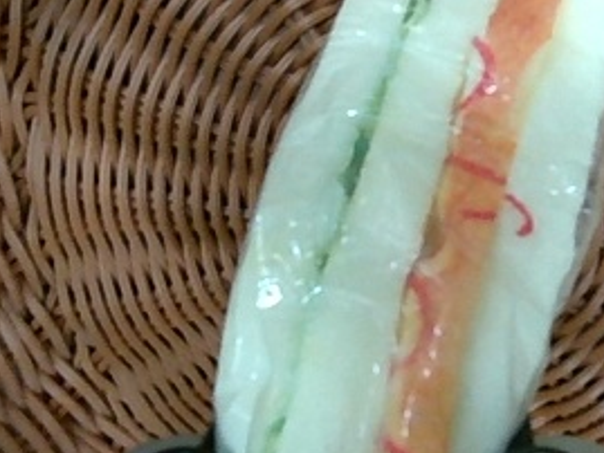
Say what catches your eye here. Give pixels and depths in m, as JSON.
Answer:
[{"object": "wrapped sandwich", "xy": [445, 218], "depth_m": 0.127}]

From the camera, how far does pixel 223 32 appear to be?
0.217 m

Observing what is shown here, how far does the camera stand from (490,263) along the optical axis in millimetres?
125

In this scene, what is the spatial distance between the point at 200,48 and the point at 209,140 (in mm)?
24

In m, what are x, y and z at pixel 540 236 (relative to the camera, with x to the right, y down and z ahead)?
(0.035, 0.002, 0.126)

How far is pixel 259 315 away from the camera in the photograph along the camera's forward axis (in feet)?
0.427

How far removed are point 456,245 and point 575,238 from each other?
0.019 meters

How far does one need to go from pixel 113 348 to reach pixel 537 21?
0.157m

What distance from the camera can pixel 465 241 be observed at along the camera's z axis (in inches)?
4.96

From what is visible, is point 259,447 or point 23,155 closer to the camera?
point 259,447

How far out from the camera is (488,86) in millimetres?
131

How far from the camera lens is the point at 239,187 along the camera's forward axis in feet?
0.748

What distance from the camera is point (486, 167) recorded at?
128 mm

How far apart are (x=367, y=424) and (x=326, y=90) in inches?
2.04

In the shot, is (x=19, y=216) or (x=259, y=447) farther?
(x=19, y=216)

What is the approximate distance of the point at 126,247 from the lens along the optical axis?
23.9 centimetres

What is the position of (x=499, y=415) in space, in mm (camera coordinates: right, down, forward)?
(27, 26, 121)
